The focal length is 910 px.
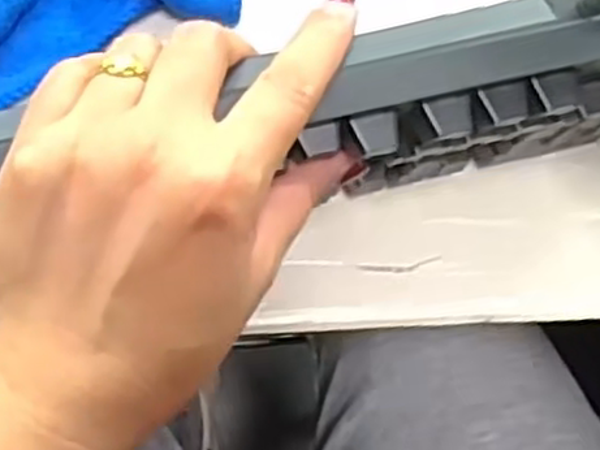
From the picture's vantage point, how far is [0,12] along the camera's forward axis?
402 mm

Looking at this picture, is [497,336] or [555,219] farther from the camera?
[497,336]

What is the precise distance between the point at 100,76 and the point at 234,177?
0.054 m

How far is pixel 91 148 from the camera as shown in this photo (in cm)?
25.2

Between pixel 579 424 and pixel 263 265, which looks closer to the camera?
pixel 263 265

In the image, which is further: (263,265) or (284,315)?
(284,315)

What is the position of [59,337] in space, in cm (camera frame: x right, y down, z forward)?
(-6.9, 3.3, 25.7)

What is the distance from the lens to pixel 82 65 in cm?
27.2

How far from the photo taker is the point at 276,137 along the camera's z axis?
0.266 metres

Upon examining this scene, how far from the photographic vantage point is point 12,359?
0.864 ft

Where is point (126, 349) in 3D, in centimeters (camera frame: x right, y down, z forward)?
(-4.9, 3.5, 25.7)

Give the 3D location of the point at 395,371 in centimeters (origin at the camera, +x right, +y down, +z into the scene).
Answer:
(5.4, 8.7, 57.0)

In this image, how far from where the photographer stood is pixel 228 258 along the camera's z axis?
10.09 inches

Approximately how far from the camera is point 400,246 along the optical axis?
428 mm

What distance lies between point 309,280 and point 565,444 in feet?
0.691

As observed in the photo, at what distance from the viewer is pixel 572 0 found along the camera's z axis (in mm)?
315

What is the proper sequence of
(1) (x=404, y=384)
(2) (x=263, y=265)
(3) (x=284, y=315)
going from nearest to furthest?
1. (2) (x=263, y=265)
2. (3) (x=284, y=315)
3. (1) (x=404, y=384)

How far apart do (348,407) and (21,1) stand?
1.085ft

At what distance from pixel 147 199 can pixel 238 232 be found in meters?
0.027

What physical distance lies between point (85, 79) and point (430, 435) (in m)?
0.351

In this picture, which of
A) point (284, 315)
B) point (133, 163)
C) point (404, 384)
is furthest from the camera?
point (404, 384)

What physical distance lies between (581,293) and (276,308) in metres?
0.140

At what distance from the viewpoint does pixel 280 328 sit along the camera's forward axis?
16.37 inches
